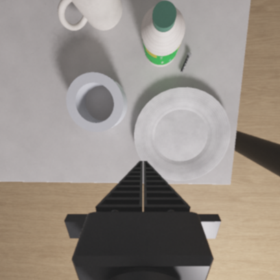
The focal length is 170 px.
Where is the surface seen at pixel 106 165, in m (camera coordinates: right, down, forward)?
(-0.081, 0.060, 0.401)

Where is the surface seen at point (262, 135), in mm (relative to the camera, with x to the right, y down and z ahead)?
(833, -29, 1099)

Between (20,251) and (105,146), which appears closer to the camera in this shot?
(105,146)

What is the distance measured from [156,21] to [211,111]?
205mm

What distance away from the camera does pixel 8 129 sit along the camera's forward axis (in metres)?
0.404

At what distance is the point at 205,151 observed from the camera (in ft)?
1.201

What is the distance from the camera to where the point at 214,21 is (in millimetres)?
319

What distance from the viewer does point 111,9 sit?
28.8cm

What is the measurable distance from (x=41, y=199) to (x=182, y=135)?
1420 mm

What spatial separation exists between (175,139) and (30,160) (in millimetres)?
358

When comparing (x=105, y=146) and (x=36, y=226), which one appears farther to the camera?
(x=36, y=226)

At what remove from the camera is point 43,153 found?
0.409 m

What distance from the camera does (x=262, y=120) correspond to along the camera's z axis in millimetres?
1078

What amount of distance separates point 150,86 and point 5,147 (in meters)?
0.380

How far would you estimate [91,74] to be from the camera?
1.028ft

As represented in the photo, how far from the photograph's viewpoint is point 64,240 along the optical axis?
142.2 cm
